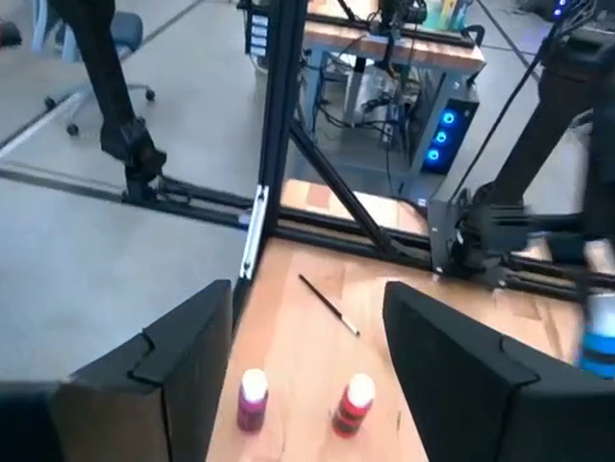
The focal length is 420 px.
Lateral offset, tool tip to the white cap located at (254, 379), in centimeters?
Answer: left 3.1 centimeters
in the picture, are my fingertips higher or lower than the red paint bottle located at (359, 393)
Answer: higher
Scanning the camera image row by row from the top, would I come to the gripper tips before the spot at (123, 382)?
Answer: yes
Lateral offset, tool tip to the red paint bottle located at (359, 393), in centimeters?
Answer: right 8.2 centimeters
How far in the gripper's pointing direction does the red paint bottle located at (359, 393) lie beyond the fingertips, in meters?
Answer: roughly 0.262 meters
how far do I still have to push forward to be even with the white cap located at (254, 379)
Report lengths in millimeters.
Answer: roughly 265 millimeters
